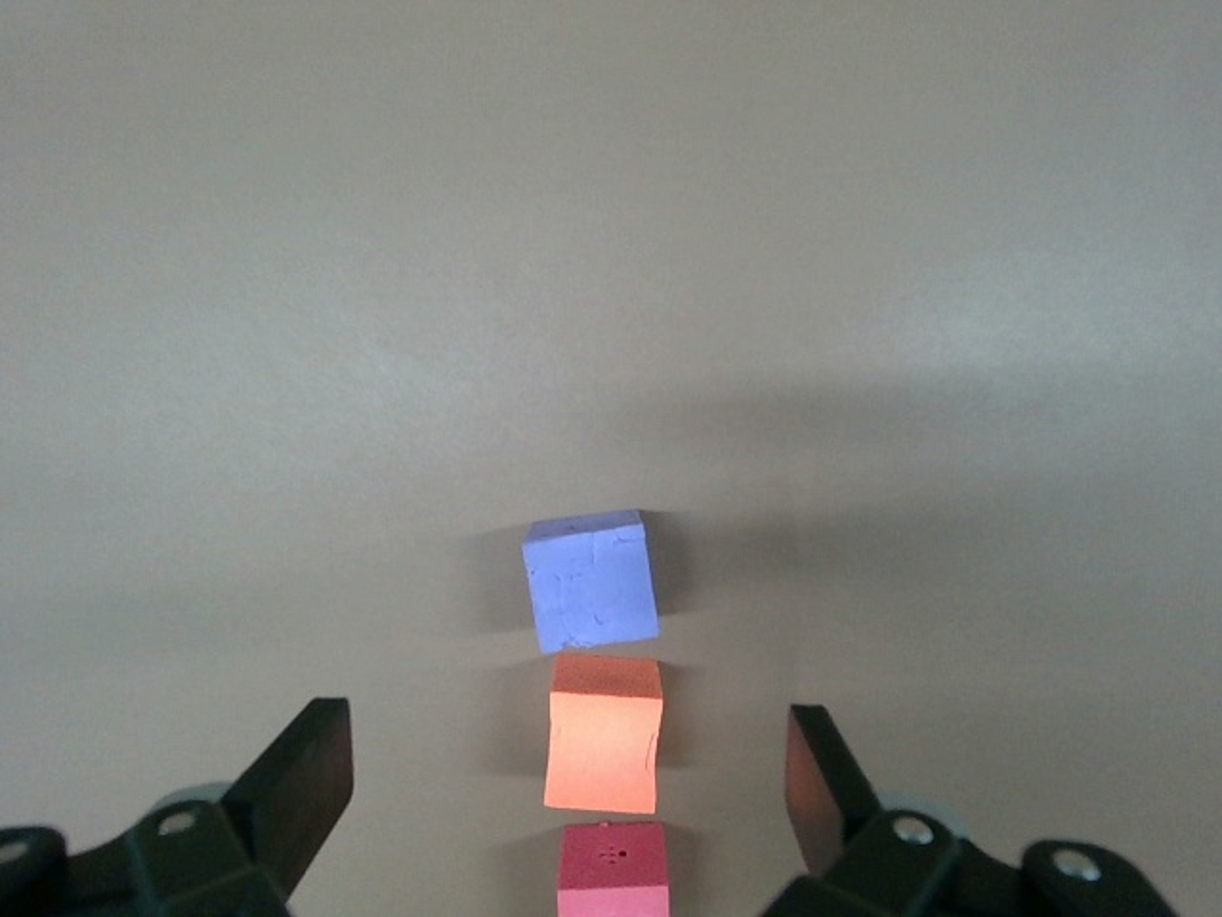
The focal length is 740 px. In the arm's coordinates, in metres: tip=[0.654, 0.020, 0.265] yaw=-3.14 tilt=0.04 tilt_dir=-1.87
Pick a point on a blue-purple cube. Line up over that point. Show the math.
Blue-purple cube: at (587, 562)
Going straight down, the gripper lands at: (592, 570)
Gap right in the picture ≈ -0.003 m
Gap up in the picture ≈ 0.004 m
Picture right, in the arm's axes = (cos(yaw), sin(yaw)) = (cos(-3.14), sin(-3.14)) = (-1.000, -0.002)
Picture up, in the arm's axes = (-sin(yaw), cos(yaw)) = (0.002, -1.000)
Move = gap right × picture right + gap up × picture up = -0.003 × (-1.000, -0.002) + 0.004 × (0.002, -1.000) = (0.003, -0.004) m
Target = tip + move = (0.654, 0.020) + (0.003, -0.004) = (0.657, 0.016) m
Distance to move = √(0.003² + (-0.004)²) = 0.005 m
Already lined up (within 0.02 m)? 0.005 < 0.02, so yes
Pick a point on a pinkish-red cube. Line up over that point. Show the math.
Pinkish-red cube: at (613, 860)
Going straight down, the gripper lands at: (592, 570)
Gap right in the picture ≈ 0.007 m
Gap up in the picture ≈ -0.172 m
Picture right, in the arm's axes = (cos(yaw), sin(yaw)) = (cos(-3.14), sin(-3.14)) = (-1.000, -0.002)
Picture up, in the arm's axes = (-sin(yaw), cos(yaw)) = (0.002, -1.000)
Move = gap right × picture right + gap up × picture up = 0.007 × (-1.000, -0.002) + (-0.172) × (0.002, -1.000) = (-0.007, 0.172) m
Target = tip + move = (0.654, 0.020) + (-0.007, 0.172) = (0.647, 0.192) m
Distance to move = √((-0.007)² + 0.172²) = 0.172 m
Already lined up (within 0.02 m)? 0.172 ≥ 0.02, so no
